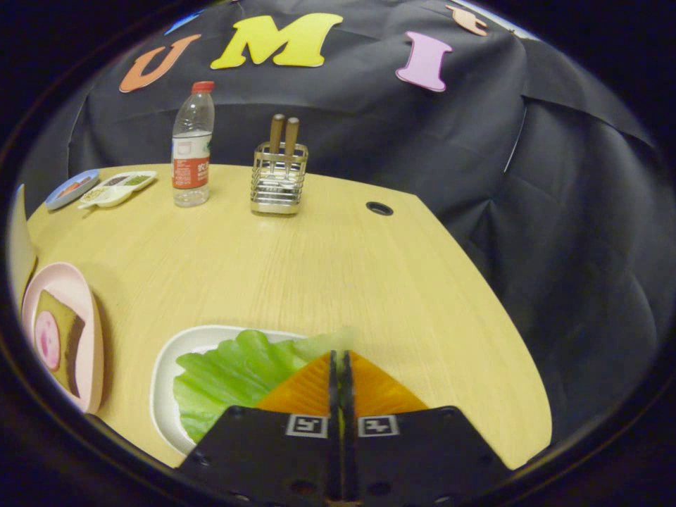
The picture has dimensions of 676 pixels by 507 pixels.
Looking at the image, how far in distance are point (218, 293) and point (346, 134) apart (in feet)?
1.950

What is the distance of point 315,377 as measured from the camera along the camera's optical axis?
10.7 cm

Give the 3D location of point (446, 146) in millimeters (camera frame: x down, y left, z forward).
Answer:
(-396, -338, 583)

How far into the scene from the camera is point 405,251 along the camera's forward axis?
1.155 feet

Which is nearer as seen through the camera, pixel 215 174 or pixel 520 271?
pixel 215 174

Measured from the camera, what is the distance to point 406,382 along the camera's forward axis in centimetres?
15.5

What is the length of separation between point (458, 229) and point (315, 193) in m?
0.572

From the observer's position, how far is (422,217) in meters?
0.496

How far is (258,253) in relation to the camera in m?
0.258

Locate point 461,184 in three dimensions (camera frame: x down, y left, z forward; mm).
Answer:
(-270, -414, 652)

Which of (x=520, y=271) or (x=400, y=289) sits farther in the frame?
(x=520, y=271)

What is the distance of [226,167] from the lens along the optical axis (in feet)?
1.701

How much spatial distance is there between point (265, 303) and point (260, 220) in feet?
0.574

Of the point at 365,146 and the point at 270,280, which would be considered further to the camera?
the point at 365,146

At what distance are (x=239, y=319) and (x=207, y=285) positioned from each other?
5.6 cm

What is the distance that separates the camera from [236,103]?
0.452 metres

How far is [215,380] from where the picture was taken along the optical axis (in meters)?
0.108
